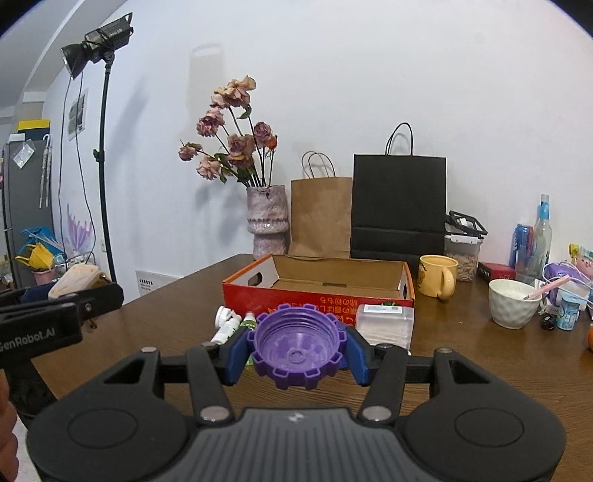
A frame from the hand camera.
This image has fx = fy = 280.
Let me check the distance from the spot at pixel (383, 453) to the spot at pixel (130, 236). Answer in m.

1.592 meters

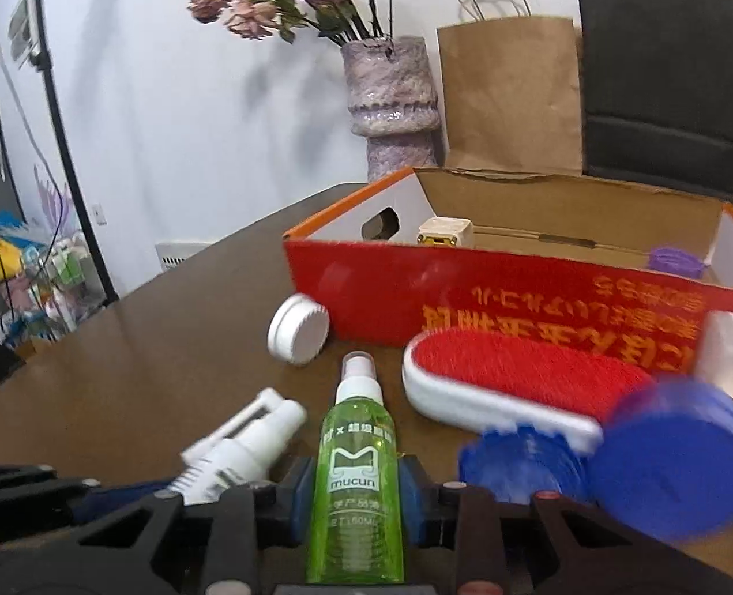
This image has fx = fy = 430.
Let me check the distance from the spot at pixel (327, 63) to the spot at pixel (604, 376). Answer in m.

0.722 meters

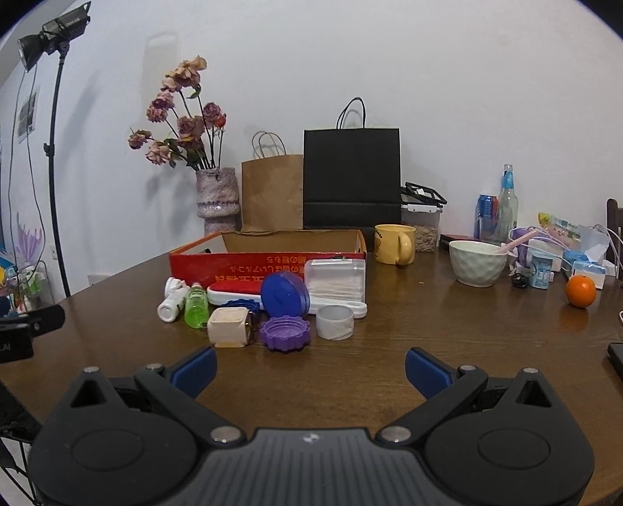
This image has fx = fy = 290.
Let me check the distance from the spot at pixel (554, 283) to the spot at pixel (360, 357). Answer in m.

0.514 meters

